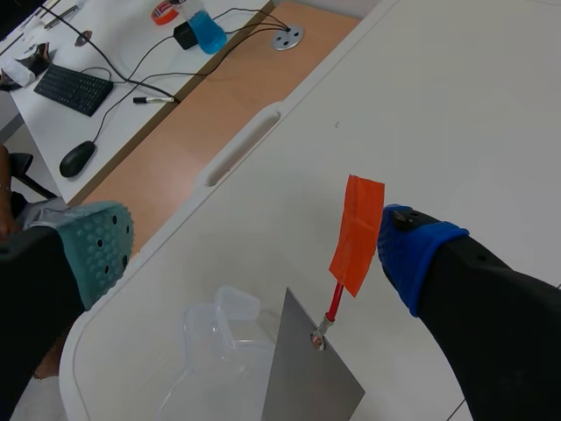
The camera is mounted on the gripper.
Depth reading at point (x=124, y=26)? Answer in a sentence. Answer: The range from the camera to point (x=124, y=26) is 43.4 inches.
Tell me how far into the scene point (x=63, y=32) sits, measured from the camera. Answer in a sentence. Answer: From the viewpoint of this photo, point (x=63, y=32) is 51.2 inches away.
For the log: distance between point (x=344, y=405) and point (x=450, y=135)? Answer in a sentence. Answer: A string stretched from point (x=344, y=405) to point (x=450, y=135) would measure 9.0 inches.
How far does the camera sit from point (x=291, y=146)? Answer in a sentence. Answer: Point (x=291, y=146) lies at roughly 12.8 inches from the camera.
